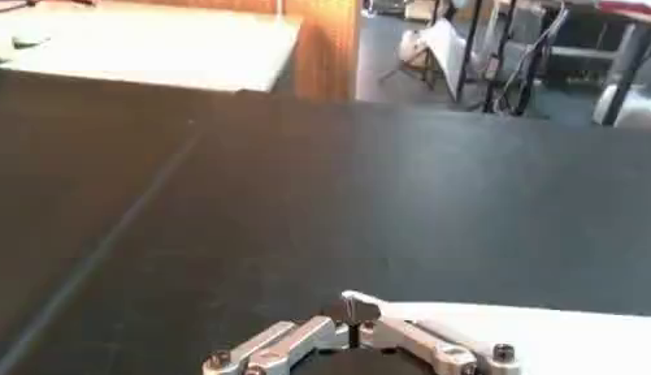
I'd like the distance from the camera to the shirt at pixel <617, 356>. Use a full sentence.
=> The z-distance from the camera to the shirt at pixel <617, 356> is 22.6 centimeters.
Let me know the depth of point <417, 132>. Use a full sentence.
=> From the lens, point <417, 132> is about 48.4 centimeters away.
Is point <554, 82> located more distant from the camera compared to point <254, 54>?
=> Yes.
